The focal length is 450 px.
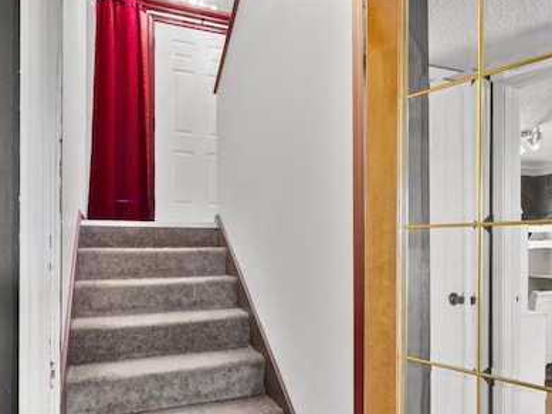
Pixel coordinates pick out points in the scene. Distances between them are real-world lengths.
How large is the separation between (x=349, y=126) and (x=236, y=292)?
1368 mm

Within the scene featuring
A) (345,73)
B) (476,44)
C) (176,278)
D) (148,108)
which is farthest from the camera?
(148,108)

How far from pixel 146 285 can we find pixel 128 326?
1.14ft

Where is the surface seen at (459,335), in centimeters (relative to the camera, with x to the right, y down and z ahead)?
(48, 34, 113)

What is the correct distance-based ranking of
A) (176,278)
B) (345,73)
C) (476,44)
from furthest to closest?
1. (176,278)
2. (345,73)
3. (476,44)

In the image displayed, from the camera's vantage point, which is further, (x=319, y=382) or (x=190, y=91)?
(x=190, y=91)

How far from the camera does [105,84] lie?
13.0 ft

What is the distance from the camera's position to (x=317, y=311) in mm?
1774

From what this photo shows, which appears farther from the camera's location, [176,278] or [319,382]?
[176,278]

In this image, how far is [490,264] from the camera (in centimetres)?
109

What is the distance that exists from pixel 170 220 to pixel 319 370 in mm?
2803

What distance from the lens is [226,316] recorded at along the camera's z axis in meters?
2.37

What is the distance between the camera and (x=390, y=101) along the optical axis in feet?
4.28

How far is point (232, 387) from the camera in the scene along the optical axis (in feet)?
6.91

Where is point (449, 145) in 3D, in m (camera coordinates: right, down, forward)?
(0.46, -0.16, 1.20)

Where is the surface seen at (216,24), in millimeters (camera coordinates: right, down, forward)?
(-569, -1736, 4466)

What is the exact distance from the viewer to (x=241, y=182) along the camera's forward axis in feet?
8.98

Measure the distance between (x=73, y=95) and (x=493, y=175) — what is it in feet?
7.16

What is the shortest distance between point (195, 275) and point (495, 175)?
6.72 feet

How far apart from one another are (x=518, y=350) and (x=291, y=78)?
1514 mm

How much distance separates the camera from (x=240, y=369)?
2124 mm

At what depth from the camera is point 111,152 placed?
3.91 metres

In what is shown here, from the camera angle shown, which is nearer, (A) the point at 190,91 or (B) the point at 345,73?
(B) the point at 345,73
